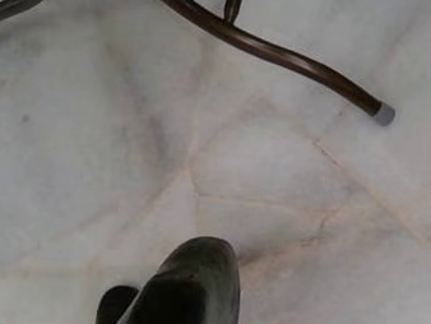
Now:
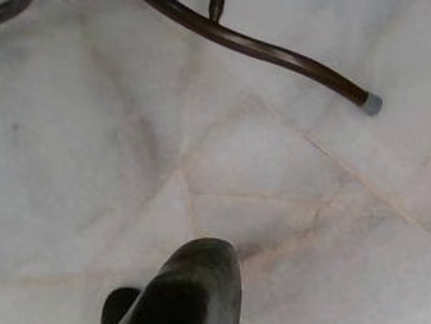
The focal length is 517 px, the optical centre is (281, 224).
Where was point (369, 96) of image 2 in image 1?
[382, 106]
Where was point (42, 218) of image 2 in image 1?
[46, 211]
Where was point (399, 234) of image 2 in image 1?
[405, 247]
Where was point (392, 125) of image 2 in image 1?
[403, 137]
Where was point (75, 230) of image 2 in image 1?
[78, 225]
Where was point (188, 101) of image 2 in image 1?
[198, 101]
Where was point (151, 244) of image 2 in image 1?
[153, 243]
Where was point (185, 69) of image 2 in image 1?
[198, 69]
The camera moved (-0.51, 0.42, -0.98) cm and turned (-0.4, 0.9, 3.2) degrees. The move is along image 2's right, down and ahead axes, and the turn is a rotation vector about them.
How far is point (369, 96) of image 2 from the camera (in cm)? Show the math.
Same point in image 1: (382, 106)
Lens distortion: small
With the camera's turn undone = (382, 106) rotated by (0.4, -0.9, -3.2) degrees = (367, 97)
Shift in x = 367 - 369 = -2 px, too small to triangulate
Depth: about 68.4 cm
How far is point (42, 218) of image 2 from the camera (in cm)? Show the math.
Same point in image 1: (46, 211)
Lens distortion: small
With the camera's turn undone = (46, 211) rotated by (0.4, -0.9, -3.2) degrees = (36, 221)
Shift in x = 36 - 42 = -6 px, too small to triangulate
Depth: about 74.5 cm
